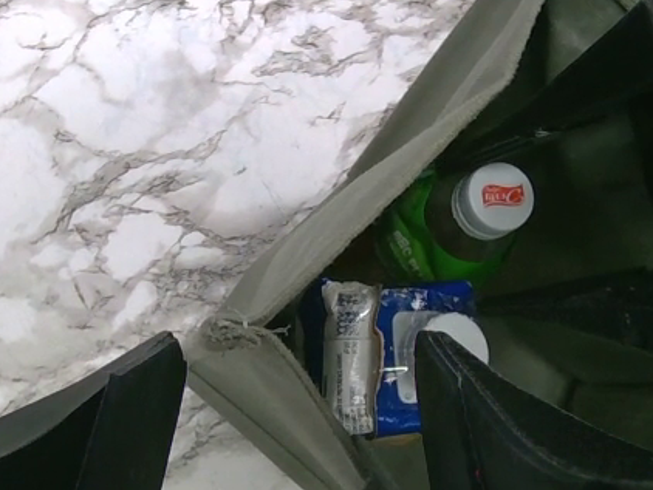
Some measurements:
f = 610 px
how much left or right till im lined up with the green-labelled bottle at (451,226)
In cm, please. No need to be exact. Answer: 6 right
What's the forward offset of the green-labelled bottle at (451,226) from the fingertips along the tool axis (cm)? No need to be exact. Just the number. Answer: 10
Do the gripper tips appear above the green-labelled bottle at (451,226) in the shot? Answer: no
